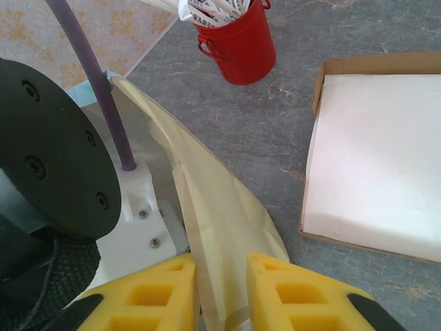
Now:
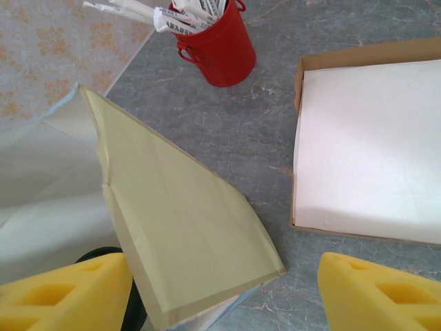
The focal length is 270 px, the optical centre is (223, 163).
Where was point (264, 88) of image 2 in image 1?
[281, 89]
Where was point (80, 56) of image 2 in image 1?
[98, 42]
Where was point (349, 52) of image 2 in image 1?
[374, 59]
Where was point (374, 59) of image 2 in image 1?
[399, 68]
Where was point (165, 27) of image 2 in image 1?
[190, 16]
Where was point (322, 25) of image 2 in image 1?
[346, 30]
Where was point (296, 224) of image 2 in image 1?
[304, 230]
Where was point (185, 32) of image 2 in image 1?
[207, 25]
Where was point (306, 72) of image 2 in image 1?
[327, 76]
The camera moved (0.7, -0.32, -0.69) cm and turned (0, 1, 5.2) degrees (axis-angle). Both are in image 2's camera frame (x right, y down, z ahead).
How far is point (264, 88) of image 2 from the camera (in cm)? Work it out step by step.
In image 1: (281, 89)
Lens distortion: small
With the camera's turn undone = (281, 89) rotated by (0, -1, -5.2) degrees = (269, 85)
Parallax in x = 269 - 264 = 5 px, too small to triangulate
Depth by eye ≈ 40.1 cm
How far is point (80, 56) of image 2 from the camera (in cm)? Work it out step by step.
In image 1: (98, 42)
Lens distortion: small
With the camera's turn undone = (98, 42) rotated by (0, -1, -5.2) degrees = (82, 53)
Parallax in y = 53 - 56 = -3 px, too small to triangulate
Depth by eye ≈ 52.9 cm
